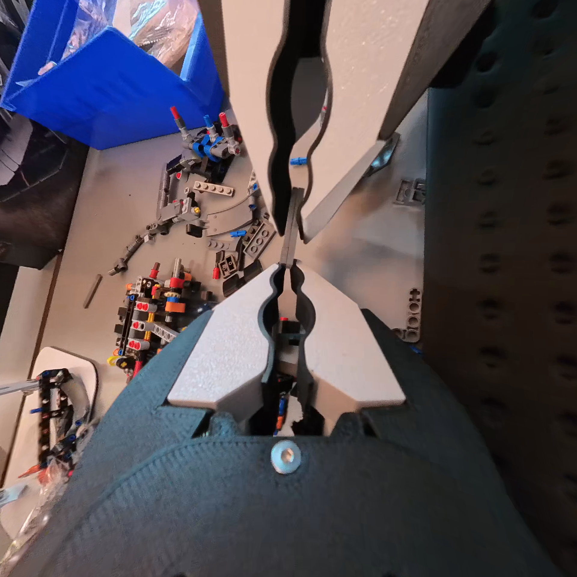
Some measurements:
Tell me by how much pixel (x=15, y=339) is farther from the camera than pixel (x=287, y=409). Answer in meters. Round it.
0.24 m
Where along the depth axis is pixel (x=429, y=235), counting from the camera, in meters? Round it.
0.13 m
How far is pixel (x=240, y=396) from where the picture was taken, in meters? Round it.
0.07 m
What's the distance from my viewpoint to pixel (x=299, y=28), in meters? Round it.
0.08 m
distance camera pixel (x=23, y=22)
Answer in meters. Round it.
0.34 m
In the actual world, pixel (x=299, y=28) is how far from pixel (x=243, y=144), in meters? Round it.
0.17 m
depth of pixel (x=243, y=144)
Answer in meters. Round it.
0.23 m
